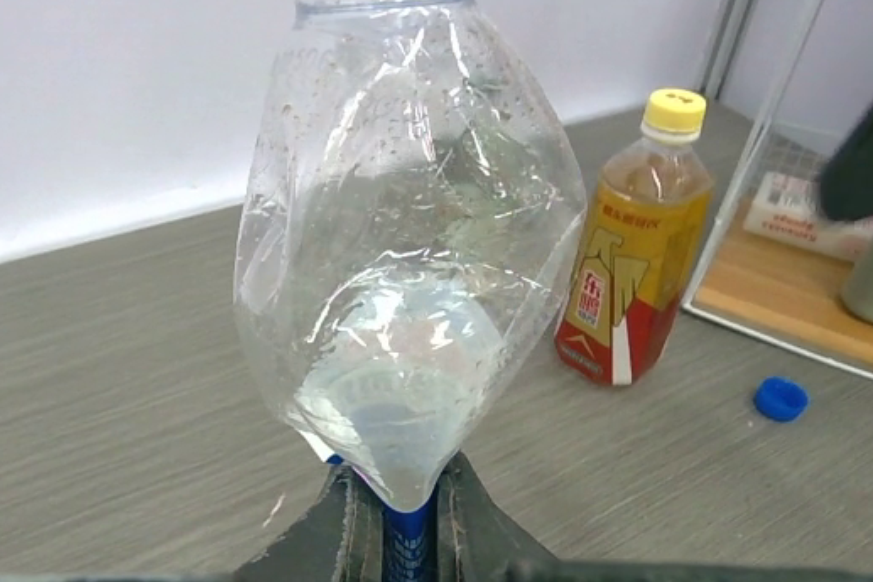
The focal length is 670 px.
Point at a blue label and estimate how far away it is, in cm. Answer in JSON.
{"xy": [409, 572], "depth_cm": 11.9}
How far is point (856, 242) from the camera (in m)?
0.531
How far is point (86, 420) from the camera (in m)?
0.418
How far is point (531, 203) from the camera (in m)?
0.107
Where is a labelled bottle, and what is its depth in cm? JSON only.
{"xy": [649, 206], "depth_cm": 35.9}
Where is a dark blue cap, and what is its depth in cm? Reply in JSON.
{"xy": [780, 398], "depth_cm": 43.9}
